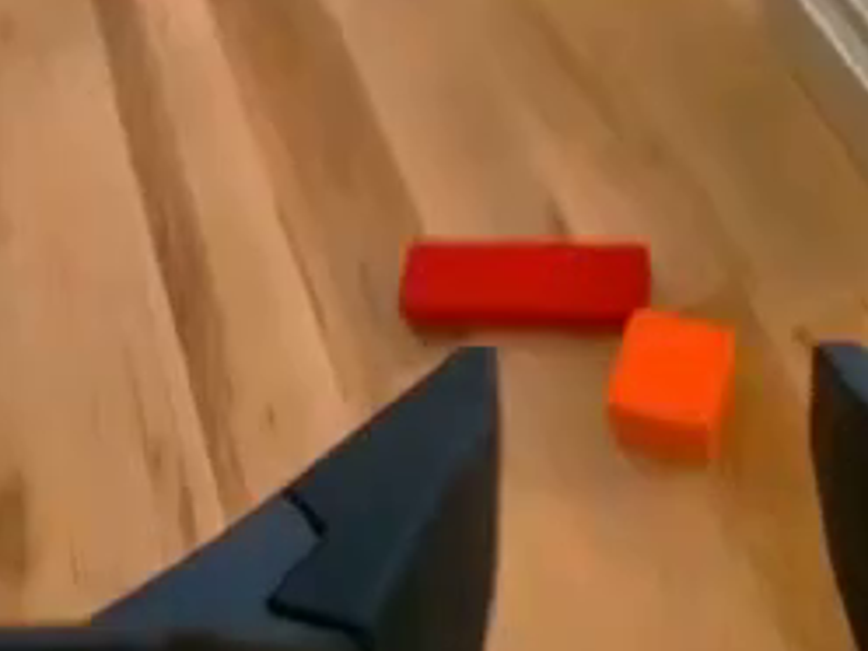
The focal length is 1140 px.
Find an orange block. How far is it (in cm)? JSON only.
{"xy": [673, 355], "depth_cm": 31.2}
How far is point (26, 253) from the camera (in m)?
0.400
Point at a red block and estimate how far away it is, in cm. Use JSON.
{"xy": [481, 281], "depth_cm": 35.2}
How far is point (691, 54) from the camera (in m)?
0.408
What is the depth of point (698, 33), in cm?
41.3
